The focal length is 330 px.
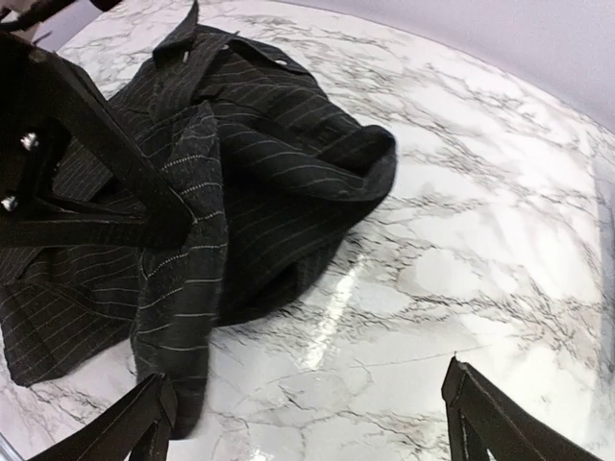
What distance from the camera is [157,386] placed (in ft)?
0.273

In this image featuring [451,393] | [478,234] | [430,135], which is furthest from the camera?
[430,135]

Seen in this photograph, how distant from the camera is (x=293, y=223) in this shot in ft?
0.749

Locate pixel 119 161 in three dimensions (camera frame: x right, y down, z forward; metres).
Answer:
(-0.058, -0.021, 0.094)

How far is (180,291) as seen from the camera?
12.0 cm

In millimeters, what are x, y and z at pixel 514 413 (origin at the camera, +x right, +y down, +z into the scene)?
(52, 45, 60)

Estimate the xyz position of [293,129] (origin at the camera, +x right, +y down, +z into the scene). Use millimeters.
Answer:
(-4, -72, 234)

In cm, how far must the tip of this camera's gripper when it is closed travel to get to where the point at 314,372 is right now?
15.0

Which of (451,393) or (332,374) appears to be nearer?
(451,393)

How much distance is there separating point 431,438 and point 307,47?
463 millimetres

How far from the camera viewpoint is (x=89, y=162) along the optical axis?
291 millimetres

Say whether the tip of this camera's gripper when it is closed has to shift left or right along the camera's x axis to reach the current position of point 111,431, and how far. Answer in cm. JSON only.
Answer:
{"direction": "left", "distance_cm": 4.5}

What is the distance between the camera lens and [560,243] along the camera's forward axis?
10.86 inches

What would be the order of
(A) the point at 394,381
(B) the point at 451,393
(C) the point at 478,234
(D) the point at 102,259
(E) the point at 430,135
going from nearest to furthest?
(B) the point at 451,393 → (A) the point at 394,381 → (D) the point at 102,259 → (C) the point at 478,234 → (E) the point at 430,135

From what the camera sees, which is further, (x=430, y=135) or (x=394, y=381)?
(x=430, y=135)

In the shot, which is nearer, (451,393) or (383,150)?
(451,393)

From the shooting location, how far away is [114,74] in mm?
396

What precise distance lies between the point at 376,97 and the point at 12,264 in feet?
1.454

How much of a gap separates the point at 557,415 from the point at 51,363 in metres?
0.449

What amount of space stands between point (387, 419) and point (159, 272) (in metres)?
0.197

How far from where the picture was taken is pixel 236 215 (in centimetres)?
23.4

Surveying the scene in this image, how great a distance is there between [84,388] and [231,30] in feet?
1.612

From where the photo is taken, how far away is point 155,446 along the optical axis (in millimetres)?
78

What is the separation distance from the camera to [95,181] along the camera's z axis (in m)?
0.276

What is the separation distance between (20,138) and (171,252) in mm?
70

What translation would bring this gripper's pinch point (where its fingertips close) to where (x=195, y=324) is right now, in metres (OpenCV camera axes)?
(-0.041, -0.015, 0.026)

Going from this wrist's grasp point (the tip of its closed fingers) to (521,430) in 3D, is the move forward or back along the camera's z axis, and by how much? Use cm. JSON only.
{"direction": "back", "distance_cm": 4.1}
